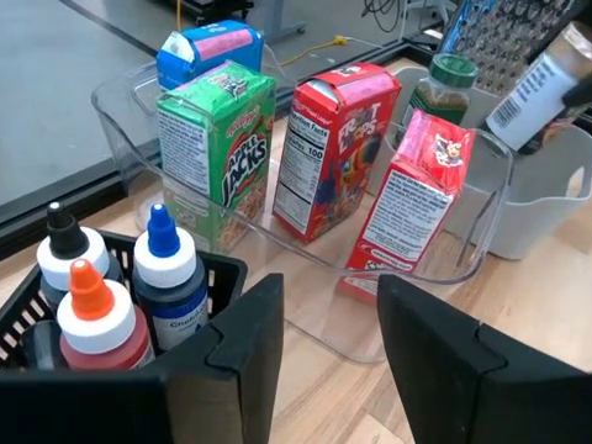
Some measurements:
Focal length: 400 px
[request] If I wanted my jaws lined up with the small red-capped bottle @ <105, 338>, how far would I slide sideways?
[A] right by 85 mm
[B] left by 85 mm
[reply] [B] left by 85 mm
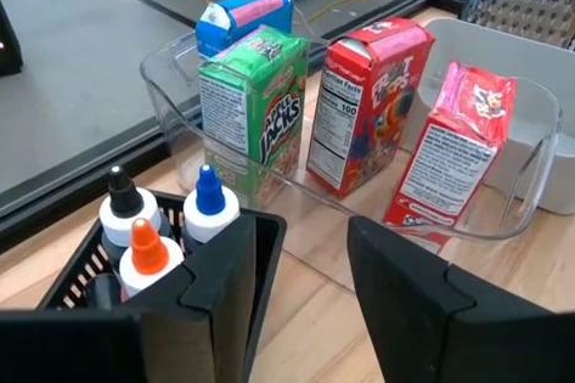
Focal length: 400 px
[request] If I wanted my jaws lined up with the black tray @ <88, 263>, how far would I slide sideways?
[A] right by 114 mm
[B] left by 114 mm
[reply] [B] left by 114 mm
